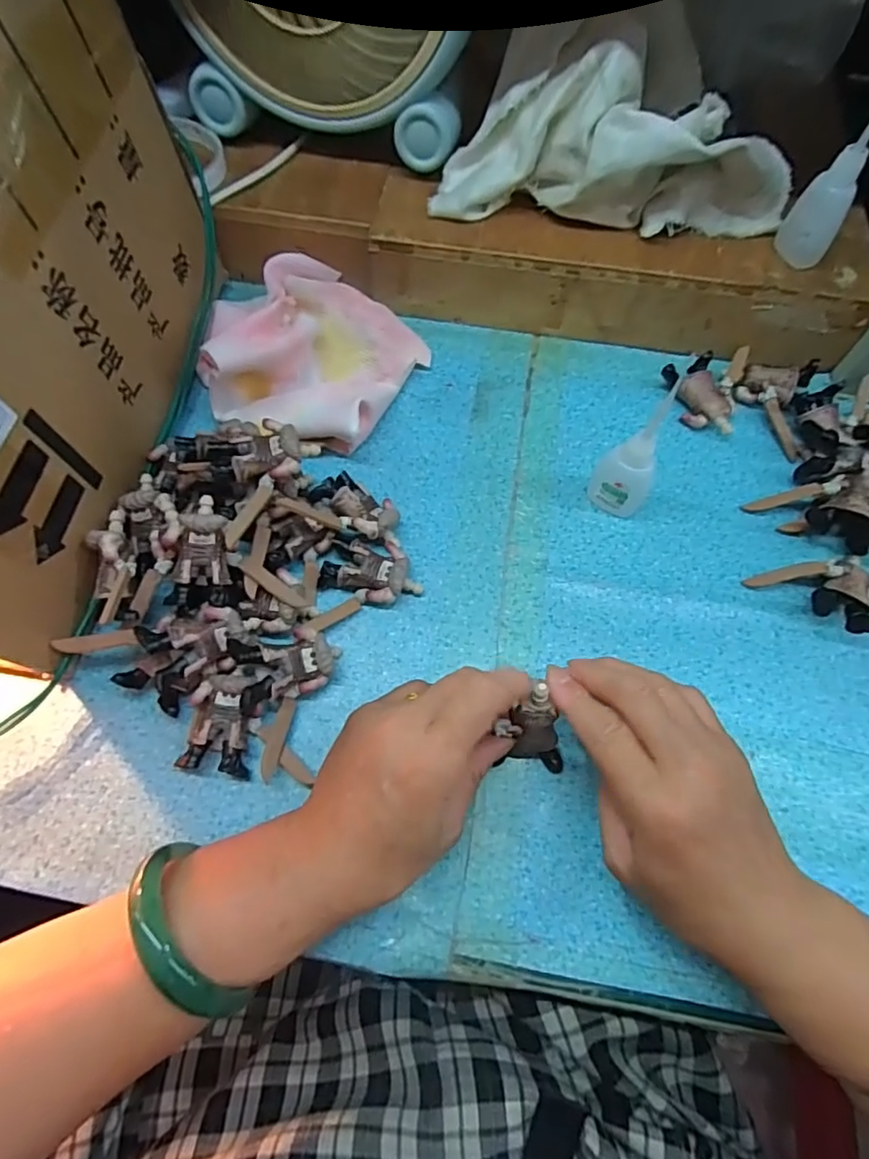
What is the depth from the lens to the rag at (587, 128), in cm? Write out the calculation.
Opposite edges: (447, 160), (789, 195)
True span parallel to the image plane ≈ 22.3 cm
Span in pixels = √((789 - 447)² + (195 - 160)²) = 344 px
Focal length ≈ 570 px
Depth = focal length · true span / span in pixels = 570 · 22.3 / 344 = 37.0 cm
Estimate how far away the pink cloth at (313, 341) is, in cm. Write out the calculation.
Opposite edges: (215, 305), (369, 437)
True span parallel to the image plane ≈ 13.8 cm
Span in pixels = √((369 - 215)² + (437 - 305)²) = 203 px
Depth = focal length · true span / span in pixels = 570 · 13.8 / 203 = 38.7 cm
